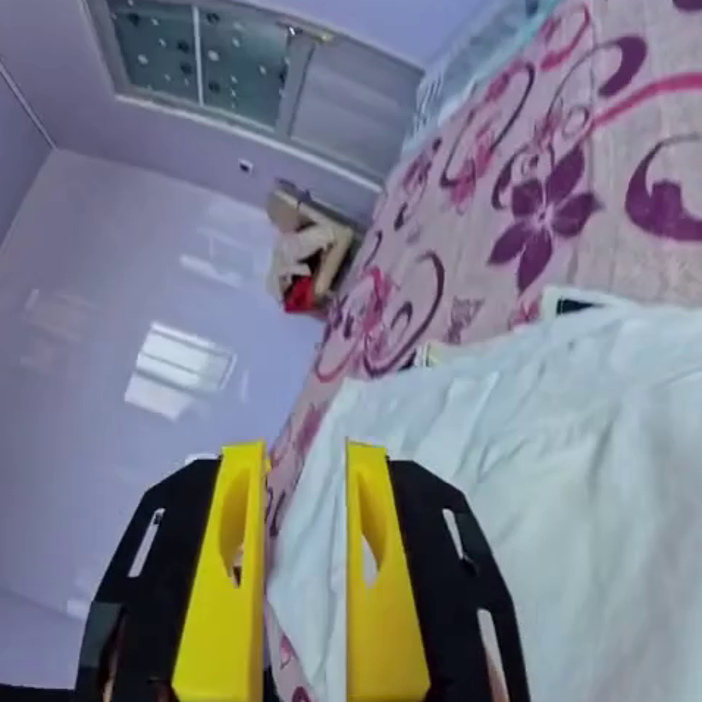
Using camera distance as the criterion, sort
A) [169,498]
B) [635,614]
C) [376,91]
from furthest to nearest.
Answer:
[376,91] > [635,614] > [169,498]

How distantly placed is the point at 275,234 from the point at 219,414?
1176mm

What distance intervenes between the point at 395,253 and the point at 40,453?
8.012ft

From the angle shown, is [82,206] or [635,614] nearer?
[635,614]

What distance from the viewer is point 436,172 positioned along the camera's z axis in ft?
2.244

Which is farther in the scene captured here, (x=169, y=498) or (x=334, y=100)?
(x=334, y=100)

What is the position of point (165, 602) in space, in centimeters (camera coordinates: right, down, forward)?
(-3.4, 4.5, 6.1)

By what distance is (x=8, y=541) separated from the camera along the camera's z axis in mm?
1841

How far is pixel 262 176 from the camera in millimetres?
2161

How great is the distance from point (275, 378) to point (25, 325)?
1.614 meters

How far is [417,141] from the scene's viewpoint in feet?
3.049

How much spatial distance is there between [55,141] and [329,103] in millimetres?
1938

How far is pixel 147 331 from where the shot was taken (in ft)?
7.567

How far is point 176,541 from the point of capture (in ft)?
0.246

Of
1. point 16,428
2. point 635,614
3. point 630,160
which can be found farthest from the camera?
point 16,428

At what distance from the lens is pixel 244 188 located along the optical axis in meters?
2.338

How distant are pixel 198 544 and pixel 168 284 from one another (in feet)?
8.447

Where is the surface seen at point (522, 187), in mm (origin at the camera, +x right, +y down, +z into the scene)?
(166, -165, 384)

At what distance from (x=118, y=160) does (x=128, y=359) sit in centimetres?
129.3

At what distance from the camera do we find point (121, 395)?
2.214 meters

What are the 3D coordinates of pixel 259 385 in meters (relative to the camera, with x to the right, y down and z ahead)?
(-0.555, 0.199, 2.470)

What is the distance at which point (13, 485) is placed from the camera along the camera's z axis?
1.919 metres

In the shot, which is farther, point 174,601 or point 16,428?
point 16,428
